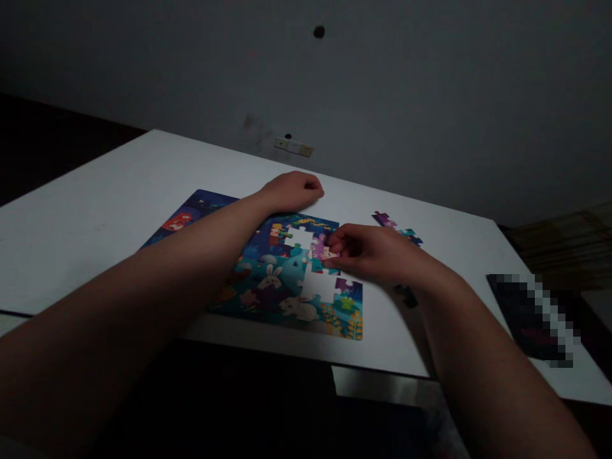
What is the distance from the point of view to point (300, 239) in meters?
0.326

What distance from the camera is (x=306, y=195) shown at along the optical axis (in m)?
0.326

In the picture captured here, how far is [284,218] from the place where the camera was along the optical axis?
34.5cm

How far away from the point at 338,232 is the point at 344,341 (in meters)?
0.180

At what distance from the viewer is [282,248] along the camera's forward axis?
0.997 feet

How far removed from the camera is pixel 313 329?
0.242 m

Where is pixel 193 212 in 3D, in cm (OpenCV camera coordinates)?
(-17.6, -3.5, 29.7)

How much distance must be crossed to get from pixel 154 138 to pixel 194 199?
232 mm

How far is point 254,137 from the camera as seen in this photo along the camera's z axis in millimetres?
1174

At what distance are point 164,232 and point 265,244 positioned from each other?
0.144m

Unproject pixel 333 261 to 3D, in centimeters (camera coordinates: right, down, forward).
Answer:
(4.0, 6.2, 29.1)

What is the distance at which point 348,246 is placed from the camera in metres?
0.316

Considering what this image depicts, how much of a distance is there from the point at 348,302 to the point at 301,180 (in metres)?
0.252

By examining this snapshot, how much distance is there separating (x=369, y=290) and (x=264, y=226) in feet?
0.677

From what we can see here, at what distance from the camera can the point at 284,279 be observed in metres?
0.272

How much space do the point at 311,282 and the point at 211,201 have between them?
0.236m

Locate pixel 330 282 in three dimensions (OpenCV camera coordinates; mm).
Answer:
(35, 101, 291)

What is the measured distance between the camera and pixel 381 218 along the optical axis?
1.377ft
